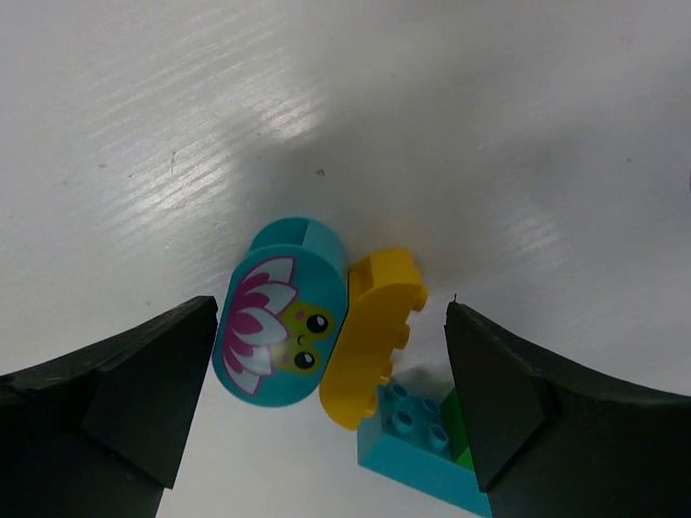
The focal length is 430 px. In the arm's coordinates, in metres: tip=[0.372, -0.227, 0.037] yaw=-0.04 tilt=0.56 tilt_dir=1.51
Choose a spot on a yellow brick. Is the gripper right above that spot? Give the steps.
Yellow brick: pixel (373, 335)
Going straight down, the gripper lands at: (328, 310)
Gap right in the picture ≈ 0.015 m
Gap up in the picture ≈ -0.004 m
Picture right, in the arm's axes = (cos(yaw), sin(yaw)) = (cos(-0.04), sin(-0.04)) = (0.999, -0.040)
Picture up, in the arm's axes = (-sin(yaw), cos(yaw)) = (0.040, 0.999)
Move = gap right * picture right + gap up * picture up = 0.015 * (0.999, -0.040) + (-0.004) * (0.040, 0.999) = (0.015, -0.005) m
Target = tip + move = (0.372, -0.227) + (0.015, -0.005) = (0.387, -0.232) m
Length of the move = sqrt(0.015^2 + (-0.005)^2) = 0.016 m
Lined up (within 0.02 m)? 0.016 < 0.02, so yes
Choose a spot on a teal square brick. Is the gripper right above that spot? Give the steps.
Teal square brick: pixel (427, 437)
Going straight down, the gripper lands at: (328, 310)
Gap right in the picture ≈ 0.039 m
Gap up in the picture ≈ -0.053 m
Picture right, in the arm's axes = (cos(yaw), sin(yaw)) = (cos(-0.04), sin(-0.04)) = (0.999, -0.040)
Picture up, in the arm's axes = (-sin(yaw), cos(yaw)) = (0.040, 0.999)
Move = gap right * picture right + gap up * picture up = 0.039 * (0.999, -0.040) + (-0.053) * (0.040, 0.999) = (0.037, -0.055) m
Target = tip + move = (0.372, -0.227) + (0.037, -0.055) = (0.409, -0.282) m
Length of the move = sqrt(0.037^2 + (-0.055)^2) = 0.066 m
Lined up (within 0.02 m)? 0.066 >= 0.02, so no
